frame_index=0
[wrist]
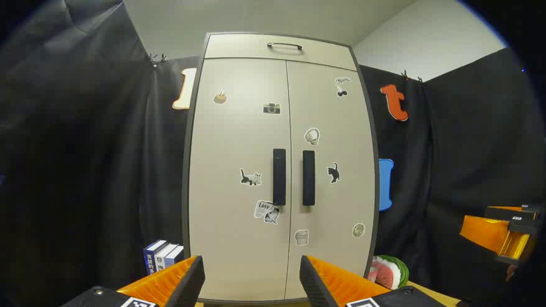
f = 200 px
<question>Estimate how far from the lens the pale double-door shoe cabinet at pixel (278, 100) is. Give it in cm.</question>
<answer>Approximately 51.4 cm</answer>
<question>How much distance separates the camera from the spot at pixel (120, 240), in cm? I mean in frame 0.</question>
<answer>Approximately 57.5 cm</answer>
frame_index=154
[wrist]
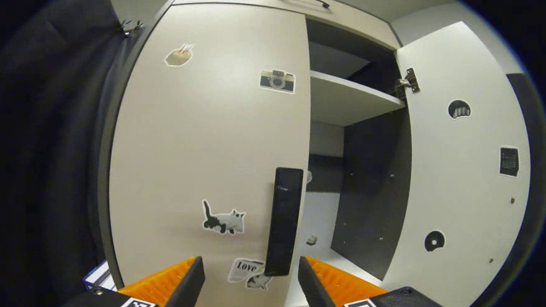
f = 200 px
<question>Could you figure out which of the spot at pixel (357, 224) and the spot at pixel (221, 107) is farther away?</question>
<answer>The spot at pixel (357, 224)</answer>
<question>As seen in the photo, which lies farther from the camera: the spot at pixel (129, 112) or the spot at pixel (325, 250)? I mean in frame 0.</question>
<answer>The spot at pixel (129, 112)</answer>
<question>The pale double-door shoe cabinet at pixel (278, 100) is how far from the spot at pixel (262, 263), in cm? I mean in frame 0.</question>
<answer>Approximately 48.0 cm</answer>
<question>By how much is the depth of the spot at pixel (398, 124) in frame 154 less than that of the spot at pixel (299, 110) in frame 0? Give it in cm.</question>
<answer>15.3 cm</answer>
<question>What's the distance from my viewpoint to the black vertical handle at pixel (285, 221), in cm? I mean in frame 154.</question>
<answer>Approximately 19.3 cm</answer>
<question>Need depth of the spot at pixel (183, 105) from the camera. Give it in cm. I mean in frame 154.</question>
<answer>Approximately 21.3 cm</answer>
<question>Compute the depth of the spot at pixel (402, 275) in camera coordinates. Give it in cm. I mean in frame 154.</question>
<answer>Approximately 24.5 cm</answer>
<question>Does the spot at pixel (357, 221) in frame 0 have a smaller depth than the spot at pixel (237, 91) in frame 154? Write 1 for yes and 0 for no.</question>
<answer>0</answer>
